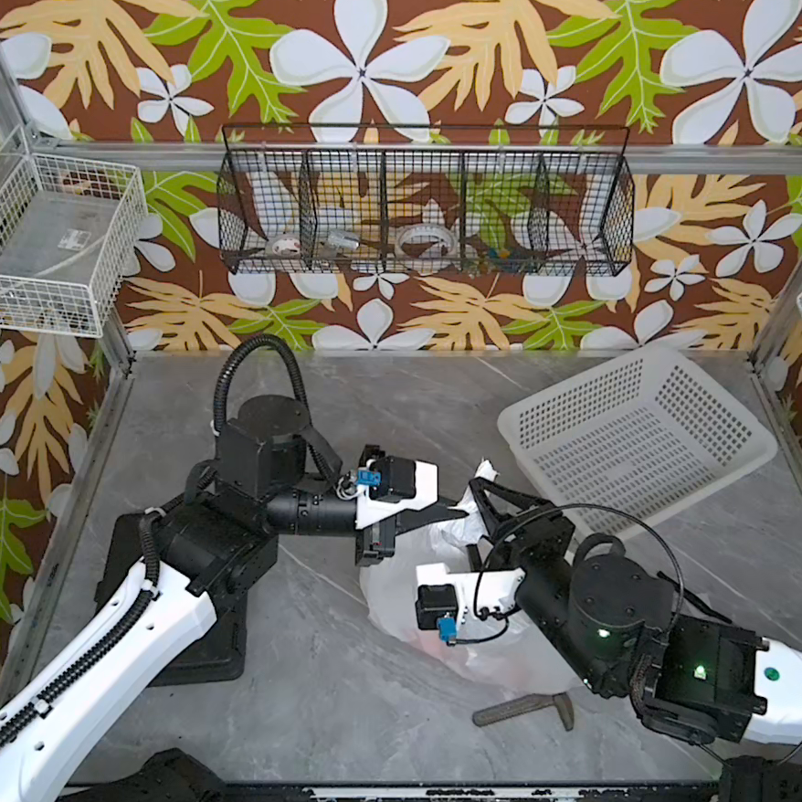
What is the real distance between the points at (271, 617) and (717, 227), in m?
0.903
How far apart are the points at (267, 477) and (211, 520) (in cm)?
5.7
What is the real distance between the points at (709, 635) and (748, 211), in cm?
78.0
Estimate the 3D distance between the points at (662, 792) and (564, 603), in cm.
40.9
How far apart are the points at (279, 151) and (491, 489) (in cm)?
59.0
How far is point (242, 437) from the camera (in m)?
0.512
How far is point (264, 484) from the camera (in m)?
0.534
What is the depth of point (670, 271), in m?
1.131
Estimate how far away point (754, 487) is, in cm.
106.6
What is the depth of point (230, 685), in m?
0.863
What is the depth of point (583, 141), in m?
0.948
